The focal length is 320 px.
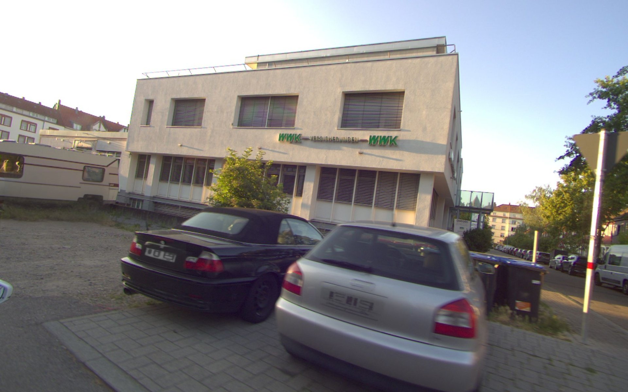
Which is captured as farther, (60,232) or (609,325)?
(60,232)

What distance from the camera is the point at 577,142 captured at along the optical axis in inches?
210

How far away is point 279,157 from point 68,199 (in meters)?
8.77

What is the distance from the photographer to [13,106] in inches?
3061

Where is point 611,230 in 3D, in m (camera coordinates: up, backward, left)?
(-2.87, -38.01, -34.84)

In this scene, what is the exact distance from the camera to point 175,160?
68.4ft

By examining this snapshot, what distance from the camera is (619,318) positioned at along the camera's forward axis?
27.6 feet

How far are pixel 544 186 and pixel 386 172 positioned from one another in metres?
64.4

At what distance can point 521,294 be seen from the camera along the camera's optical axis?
5.85m

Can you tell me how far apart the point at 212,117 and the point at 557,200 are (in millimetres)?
37389

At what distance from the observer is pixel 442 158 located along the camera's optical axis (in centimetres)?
1306

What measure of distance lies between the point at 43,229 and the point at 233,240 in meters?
8.89

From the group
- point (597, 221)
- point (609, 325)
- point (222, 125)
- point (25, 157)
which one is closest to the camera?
point (609, 325)

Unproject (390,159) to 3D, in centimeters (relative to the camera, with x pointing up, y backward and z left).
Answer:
(188, -1397, -323)

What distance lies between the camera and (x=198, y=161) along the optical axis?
19932 mm

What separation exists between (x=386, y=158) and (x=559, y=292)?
26.5 feet

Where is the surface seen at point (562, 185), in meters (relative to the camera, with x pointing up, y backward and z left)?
(1.99, -34.04, -26.03)

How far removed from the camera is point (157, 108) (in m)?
20.6

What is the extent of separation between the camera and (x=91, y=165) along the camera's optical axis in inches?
573

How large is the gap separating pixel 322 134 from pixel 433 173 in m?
5.40

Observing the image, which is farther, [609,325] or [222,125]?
[222,125]

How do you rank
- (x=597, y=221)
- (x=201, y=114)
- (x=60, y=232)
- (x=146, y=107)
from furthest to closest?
1. (x=597, y=221)
2. (x=146, y=107)
3. (x=201, y=114)
4. (x=60, y=232)
